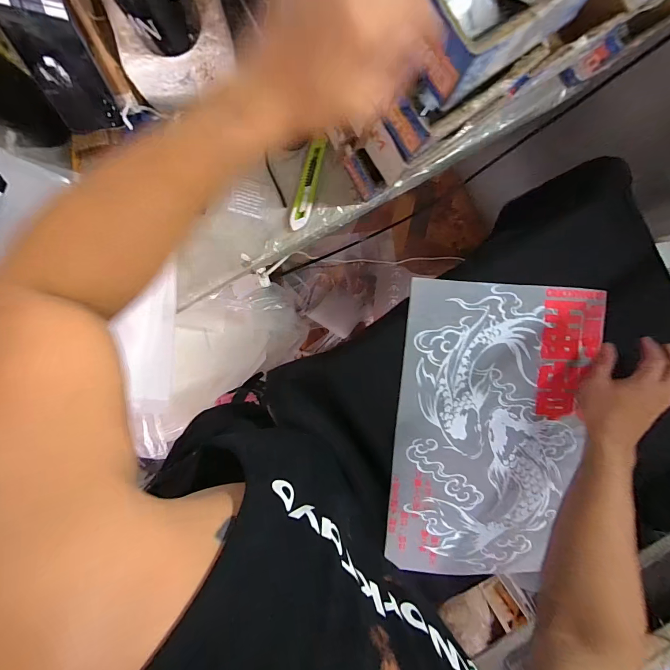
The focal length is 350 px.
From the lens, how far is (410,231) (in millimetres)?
1348

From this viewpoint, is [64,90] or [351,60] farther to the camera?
[64,90]

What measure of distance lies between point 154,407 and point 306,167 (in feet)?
1.527

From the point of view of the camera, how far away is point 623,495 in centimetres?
39.4

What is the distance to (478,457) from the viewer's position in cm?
50.2

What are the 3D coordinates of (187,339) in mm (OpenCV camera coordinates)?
(-370, 12, 881)

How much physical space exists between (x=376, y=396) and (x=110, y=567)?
1.253 ft

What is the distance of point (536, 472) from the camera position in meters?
0.513

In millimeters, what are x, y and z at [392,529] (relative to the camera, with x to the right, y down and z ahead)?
(83, 279, 503)

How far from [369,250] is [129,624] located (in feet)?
4.353

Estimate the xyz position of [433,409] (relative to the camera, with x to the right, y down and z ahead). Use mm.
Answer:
(138, 105, 492)

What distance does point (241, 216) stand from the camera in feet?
1.889

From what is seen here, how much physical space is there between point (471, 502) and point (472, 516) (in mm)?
22

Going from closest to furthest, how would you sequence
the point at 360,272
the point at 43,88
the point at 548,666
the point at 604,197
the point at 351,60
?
the point at 351,60 < the point at 548,666 < the point at 43,88 < the point at 604,197 < the point at 360,272

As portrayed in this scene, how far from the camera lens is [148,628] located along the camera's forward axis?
0.137m

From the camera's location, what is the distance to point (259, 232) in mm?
584

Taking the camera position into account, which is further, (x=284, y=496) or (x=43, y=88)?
(x=43, y=88)

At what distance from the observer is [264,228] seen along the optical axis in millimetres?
583

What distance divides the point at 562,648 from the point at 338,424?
317 millimetres

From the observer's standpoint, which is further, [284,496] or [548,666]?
[548,666]

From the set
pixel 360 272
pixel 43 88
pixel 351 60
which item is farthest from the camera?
pixel 360 272

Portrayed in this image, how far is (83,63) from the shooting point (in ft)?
1.412

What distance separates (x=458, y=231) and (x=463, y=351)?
3.350 feet
